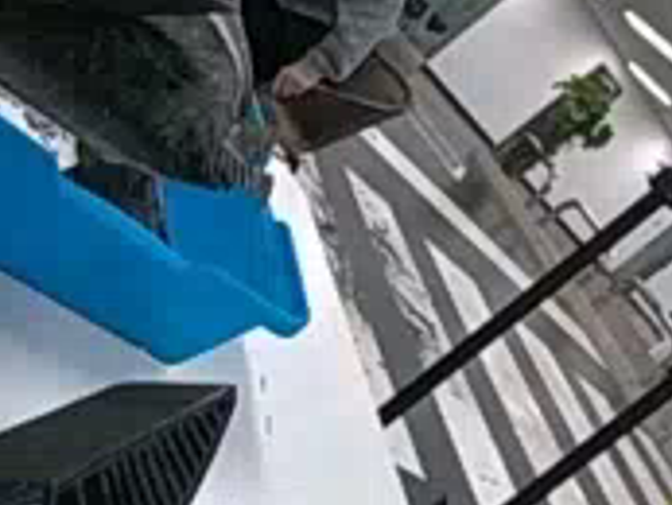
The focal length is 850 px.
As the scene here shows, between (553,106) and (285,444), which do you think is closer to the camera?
(285,444)

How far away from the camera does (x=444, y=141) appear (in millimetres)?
5733

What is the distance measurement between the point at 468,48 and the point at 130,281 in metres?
5.461

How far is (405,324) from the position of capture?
3.702 m

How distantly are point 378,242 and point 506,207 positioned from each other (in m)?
1.764

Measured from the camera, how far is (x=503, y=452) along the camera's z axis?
3.488 m

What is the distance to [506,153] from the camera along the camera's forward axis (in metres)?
5.651

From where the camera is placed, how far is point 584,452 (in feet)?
8.149

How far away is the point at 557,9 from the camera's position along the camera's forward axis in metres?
5.433

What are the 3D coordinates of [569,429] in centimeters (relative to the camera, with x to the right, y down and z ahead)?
(128.7, 98.7, 459.5)

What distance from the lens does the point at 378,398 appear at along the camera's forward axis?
2956 mm

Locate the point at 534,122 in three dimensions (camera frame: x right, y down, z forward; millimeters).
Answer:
(1338, -883, 5576)

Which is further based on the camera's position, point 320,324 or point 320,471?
point 320,324

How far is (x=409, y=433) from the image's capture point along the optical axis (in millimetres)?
2898

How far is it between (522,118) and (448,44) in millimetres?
714

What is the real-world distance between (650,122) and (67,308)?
18.270ft

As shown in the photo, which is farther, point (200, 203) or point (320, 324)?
point (320, 324)
